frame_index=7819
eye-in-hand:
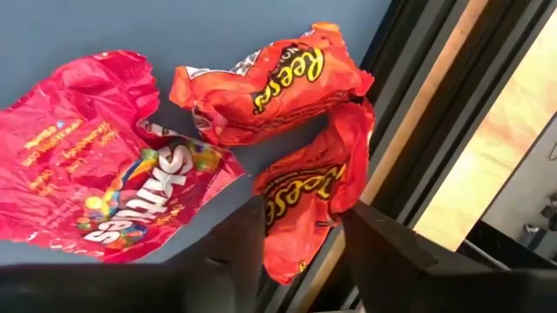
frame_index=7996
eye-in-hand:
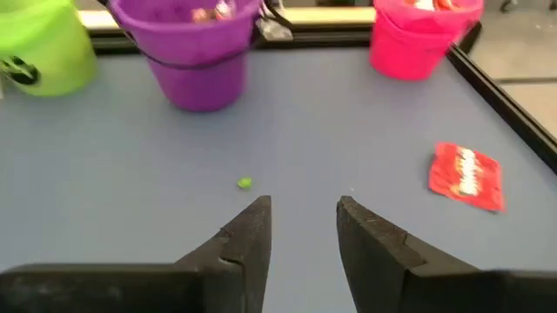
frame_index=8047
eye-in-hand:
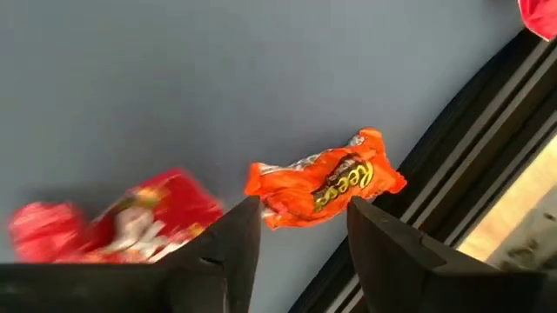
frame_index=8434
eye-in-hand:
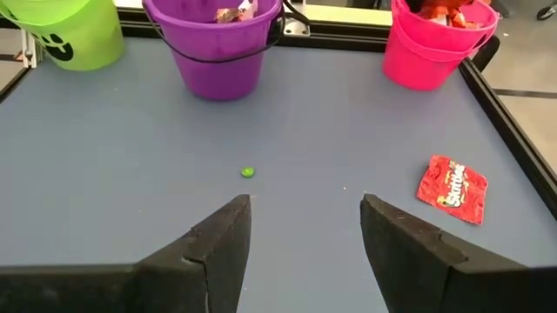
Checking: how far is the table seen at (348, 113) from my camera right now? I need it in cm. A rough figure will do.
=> 43
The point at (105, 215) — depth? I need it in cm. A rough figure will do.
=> 30
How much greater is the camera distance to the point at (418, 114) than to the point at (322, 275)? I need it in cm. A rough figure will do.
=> 16
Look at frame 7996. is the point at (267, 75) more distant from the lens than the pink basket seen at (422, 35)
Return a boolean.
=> True
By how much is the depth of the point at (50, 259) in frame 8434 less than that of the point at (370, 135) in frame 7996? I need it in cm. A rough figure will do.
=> 11
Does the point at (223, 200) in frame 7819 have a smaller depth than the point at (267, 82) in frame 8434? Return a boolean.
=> True
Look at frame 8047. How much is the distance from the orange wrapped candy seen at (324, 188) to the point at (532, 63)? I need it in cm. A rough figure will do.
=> 11
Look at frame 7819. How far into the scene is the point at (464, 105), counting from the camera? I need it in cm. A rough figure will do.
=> 13
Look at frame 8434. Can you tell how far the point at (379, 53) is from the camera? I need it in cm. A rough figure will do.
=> 54
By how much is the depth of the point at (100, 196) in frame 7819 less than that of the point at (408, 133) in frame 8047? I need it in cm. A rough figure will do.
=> 6
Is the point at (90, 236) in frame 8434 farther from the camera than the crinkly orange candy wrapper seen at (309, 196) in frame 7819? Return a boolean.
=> True
